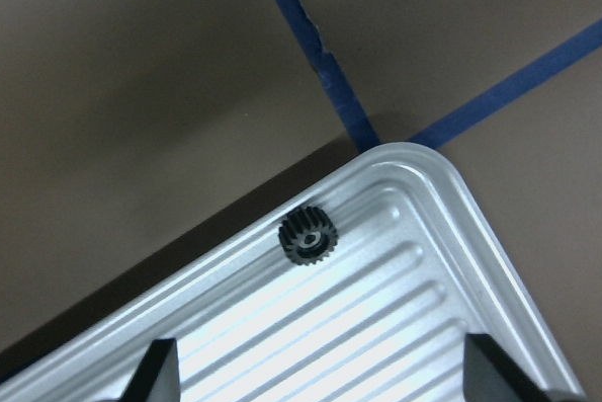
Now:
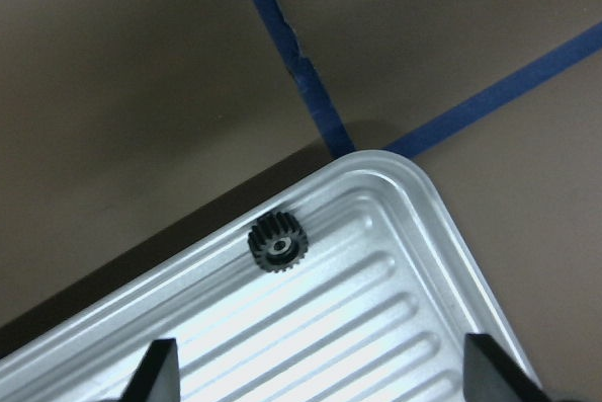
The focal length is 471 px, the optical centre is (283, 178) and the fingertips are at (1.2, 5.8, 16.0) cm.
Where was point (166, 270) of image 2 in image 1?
[199, 267]
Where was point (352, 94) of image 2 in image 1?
[376, 87]
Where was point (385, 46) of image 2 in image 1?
[407, 38]
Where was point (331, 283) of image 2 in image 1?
[360, 273]
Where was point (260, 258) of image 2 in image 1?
[291, 252]
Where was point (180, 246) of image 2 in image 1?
[212, 243]
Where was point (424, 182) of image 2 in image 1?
[450, 172]
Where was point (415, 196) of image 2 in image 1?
[441, 186]
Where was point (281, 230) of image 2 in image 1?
[311, 224]
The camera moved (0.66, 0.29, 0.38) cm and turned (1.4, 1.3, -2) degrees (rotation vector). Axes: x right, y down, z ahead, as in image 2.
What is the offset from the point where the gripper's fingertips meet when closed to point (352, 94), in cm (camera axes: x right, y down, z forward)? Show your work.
In image 1: (376, 87)
Lens distortion: small
With the camera's turn undone = (376, 87) rotated by (-1.4, -1.3, 2) degrees = (367, 102)
Disparity in x = 367 - 352 = 15 px
Pixels from centre = 367 - 283 = 84 px
Depth = (focal length * move right - pixels from centre * move ahead) / disparity = (471 * 0.66 - 84 * 0.38) / 15 = (310.86 - 31.92) / 15 = 278.94 / 15 = 18.6 cm
Right of the camera = (x - centre x) * depth / focal length = (352 - 283) * 18.6 / 471 = 2.7 cm
Down from the camera = (y - centre y) * depth / focal length = (94 - 178) * 18.6 / 471 = -3.3 cm
Offset = (right, down, depth) - fingertips = (2.7, -3.3, 18.6) - (1.2, 5.8, 16.0) = (1.5, -9.1, 2.6) cm
Between the fingers? no
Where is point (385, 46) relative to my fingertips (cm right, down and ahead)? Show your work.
In image 1: (407, 38)
Lens distortion: small
With the camera's turn undone = (407, 38) rotated by (-1.4, -1.3, 2) degrees = (399, 55)
Disparity in x = 399 - 385 = 14 px
Pixels from centre = 399 - 283 = 116 px
Depth = (focal length * move right - pixels from centre * move ahead) / disparity = (471 * 0.66 - 116 * 0.38) / 14 = (310.86 - 44.08) / 14 = 266.78 / 14 = 19.1 cm
Right of the camera = (x - centre x) * depth / focal length = (385 - 283) * 19.1 / 471 = 4.1 cm
Down from the camera = (y - centre y) * depth / focal length = (46 - 178) * 19.1 / 471 = -5.4 cm
Offset = (right, down, depth) - fingertips = (4.1, -5.4, 19.1) - (1.2, 5.8, 16.0) = (2.9, -11.2, 3.1) cm
Between the fingers? no
